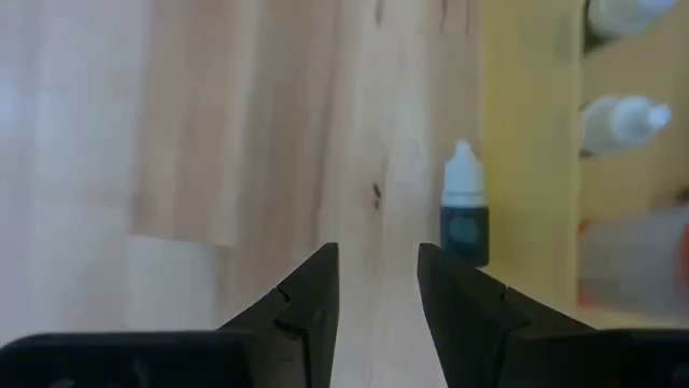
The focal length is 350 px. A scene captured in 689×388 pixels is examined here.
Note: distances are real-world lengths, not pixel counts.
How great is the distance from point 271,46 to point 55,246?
12.5 cm

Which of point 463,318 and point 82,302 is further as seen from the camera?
point 82,302

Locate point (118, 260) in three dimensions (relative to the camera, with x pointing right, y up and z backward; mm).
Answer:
(-97, -27, -149)

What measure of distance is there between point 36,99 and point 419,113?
0.160 meters

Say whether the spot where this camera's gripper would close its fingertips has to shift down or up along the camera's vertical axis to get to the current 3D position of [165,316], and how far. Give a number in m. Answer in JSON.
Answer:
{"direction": "down", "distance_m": 0.034}

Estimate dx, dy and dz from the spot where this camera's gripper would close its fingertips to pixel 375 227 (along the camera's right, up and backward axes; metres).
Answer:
(0.002, 0.005, -0.041)

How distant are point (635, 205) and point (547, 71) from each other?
7.0 cm

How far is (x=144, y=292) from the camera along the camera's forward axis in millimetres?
150

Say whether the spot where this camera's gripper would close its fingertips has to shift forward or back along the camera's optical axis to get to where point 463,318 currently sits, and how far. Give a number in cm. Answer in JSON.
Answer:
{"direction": "back", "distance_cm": 3.5}

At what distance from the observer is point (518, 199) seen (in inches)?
5.53

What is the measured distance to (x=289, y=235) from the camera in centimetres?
14.9

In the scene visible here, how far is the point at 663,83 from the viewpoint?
14.7cm

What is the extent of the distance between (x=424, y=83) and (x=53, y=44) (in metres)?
0.155

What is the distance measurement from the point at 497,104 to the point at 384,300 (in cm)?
9.5

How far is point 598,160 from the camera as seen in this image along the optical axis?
0.484 feet

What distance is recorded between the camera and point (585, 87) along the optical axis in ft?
0.480

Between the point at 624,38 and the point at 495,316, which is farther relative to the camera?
the point at 624,38

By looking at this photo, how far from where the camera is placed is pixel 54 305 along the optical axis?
0.492 ft

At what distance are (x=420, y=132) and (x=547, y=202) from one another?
5.8 centimetres

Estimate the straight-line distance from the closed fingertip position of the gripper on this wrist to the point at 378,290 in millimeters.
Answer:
48

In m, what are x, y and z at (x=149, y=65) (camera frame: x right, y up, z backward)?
(-0.082, 0.054, -0.144)

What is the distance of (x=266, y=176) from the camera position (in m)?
0.148

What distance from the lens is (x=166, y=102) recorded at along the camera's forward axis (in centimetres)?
14.5

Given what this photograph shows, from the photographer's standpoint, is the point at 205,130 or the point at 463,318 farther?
the point at 205,130

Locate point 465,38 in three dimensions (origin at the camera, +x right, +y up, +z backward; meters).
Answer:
(0.050, 0.066, -0.145)
